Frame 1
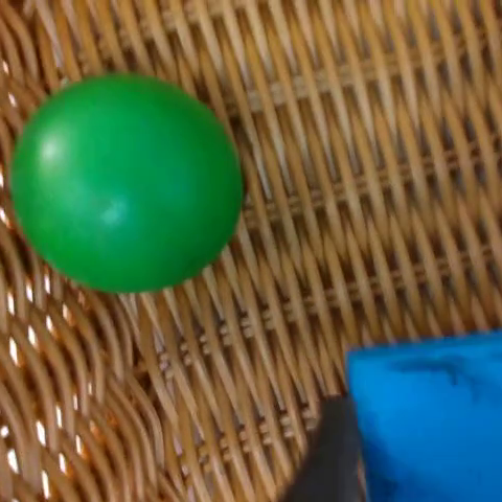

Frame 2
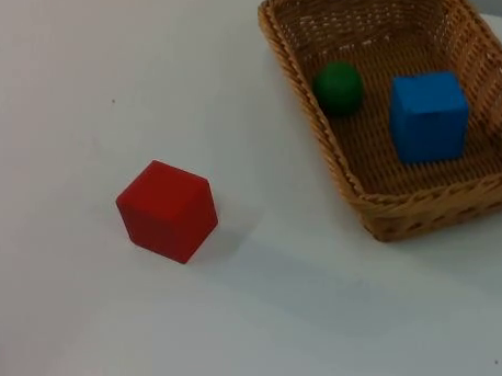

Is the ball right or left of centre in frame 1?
left
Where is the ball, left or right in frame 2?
right
